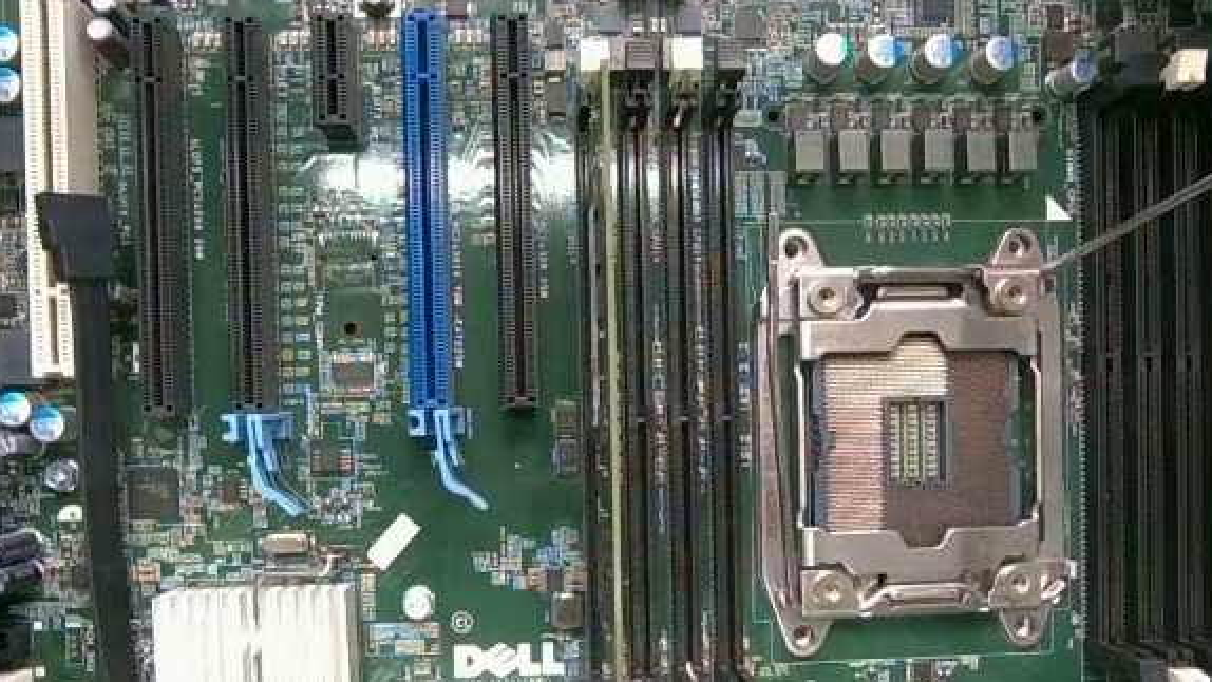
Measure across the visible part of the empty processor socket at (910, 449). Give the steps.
True span ≈ 8.3 cm
Endpoints: (904, 269), (917, 613)
Apparent span = √((917 − 904)² + (613 − 269)²) = 344 px
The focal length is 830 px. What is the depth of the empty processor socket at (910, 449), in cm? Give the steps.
Depth = focal length × true span ÷ apparent span = 830 × 8.3 ÷ 344 = 20.0 cm
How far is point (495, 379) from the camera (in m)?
0.199
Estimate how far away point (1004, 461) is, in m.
0.202
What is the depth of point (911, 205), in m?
0.203
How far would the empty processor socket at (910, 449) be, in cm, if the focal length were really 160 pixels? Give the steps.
Depth = focal length × true span ÷ apparent span = 160 × 8.3 ÷ 344 = 3.9 cm
